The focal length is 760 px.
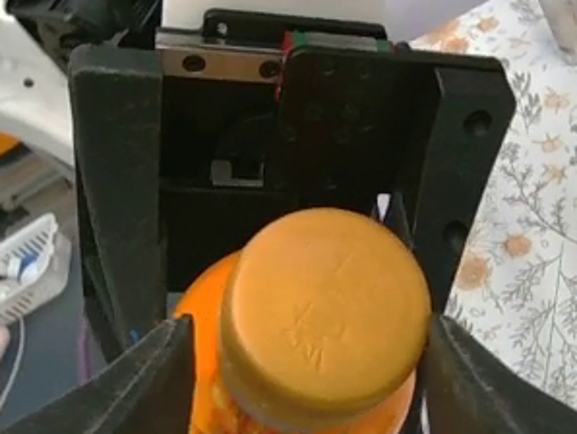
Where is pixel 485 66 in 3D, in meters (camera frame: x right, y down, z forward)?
(0.052, -0.040, 0.200)

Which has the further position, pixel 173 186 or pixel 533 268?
pixel 533 268

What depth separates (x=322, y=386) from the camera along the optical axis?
0.14m

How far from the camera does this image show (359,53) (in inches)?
7.67

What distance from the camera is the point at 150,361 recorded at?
0.12 meters

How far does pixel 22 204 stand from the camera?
1030 mm

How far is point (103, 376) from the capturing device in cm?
10.9

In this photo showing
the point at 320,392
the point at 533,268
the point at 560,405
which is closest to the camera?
the point at 560,405

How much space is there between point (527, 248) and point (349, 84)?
1.265 ft

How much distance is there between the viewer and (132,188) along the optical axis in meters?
0.19

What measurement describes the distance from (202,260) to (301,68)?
72 mm

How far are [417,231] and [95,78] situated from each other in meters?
0.09

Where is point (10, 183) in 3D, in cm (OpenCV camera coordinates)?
(-37.8, -4.6, 105.0)

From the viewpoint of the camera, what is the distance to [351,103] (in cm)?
20.5

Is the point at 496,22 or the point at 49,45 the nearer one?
the point at 49,45

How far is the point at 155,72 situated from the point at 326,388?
8.6 centimetres

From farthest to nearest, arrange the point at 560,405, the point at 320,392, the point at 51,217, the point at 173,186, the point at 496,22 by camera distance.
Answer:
the point at 51,217, the point at 496,22, the point at 173,186, the point at 320,392, the point at 560,405

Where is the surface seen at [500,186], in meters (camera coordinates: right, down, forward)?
(0.167, -0.024, 0.595)

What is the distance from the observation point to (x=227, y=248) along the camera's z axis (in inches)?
9.29

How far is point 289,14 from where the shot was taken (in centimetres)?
20.3

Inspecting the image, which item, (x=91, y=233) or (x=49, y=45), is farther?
(x=49, y=45)

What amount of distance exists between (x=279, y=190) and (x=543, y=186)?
0.40 metres
